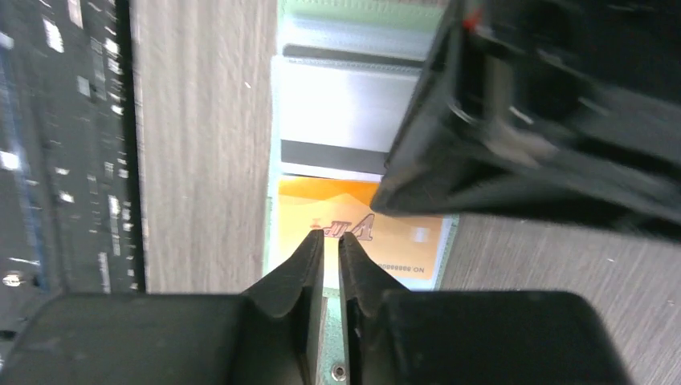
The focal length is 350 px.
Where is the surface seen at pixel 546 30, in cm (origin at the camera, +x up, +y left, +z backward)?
(3.3, -4.2, -6.8)

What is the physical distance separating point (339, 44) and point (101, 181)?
0.504 feet

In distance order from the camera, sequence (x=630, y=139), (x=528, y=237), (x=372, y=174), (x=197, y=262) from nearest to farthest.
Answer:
(x=630, y=139)
(x=372, y=174)
(x=528, y=237)
(x=197, y=262)

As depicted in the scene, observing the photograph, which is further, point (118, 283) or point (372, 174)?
point (118, 283)

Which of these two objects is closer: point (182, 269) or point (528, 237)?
point (528, 237)

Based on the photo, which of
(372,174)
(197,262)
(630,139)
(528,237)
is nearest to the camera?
(630,139)

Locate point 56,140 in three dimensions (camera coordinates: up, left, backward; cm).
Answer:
(3.1, 15.4, -19.0)

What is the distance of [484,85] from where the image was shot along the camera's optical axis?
7.5 centimetres

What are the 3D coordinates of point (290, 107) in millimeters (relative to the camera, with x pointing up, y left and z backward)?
(41, 21, -160)

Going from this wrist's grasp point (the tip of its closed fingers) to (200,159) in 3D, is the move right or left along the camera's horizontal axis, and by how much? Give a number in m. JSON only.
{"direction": "left", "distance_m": 0.071}

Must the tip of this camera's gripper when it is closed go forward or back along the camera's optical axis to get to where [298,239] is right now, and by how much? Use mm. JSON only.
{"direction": "forward", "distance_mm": 39}

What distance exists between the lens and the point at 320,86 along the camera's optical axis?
15.8cm

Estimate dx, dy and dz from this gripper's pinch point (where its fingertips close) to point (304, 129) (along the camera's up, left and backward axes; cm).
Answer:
(5.0, 1.2, -1.4)

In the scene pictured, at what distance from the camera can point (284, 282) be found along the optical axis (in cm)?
8.8

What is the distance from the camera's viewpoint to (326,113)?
160 mm

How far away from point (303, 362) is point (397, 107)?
112mm

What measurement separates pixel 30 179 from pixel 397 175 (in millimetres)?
213

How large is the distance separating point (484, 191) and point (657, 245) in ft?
0.483

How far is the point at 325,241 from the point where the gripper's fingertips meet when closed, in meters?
0.037

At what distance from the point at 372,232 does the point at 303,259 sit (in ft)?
0.257

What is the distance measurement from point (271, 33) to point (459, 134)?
0.123 metres

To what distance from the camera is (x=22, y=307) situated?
0.229m

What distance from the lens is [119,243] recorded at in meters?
0.212

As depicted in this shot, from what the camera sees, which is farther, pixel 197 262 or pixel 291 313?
pixel 197 262

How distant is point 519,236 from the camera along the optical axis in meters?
0.190

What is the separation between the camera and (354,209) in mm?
177

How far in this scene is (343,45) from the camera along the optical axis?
0.532 ft
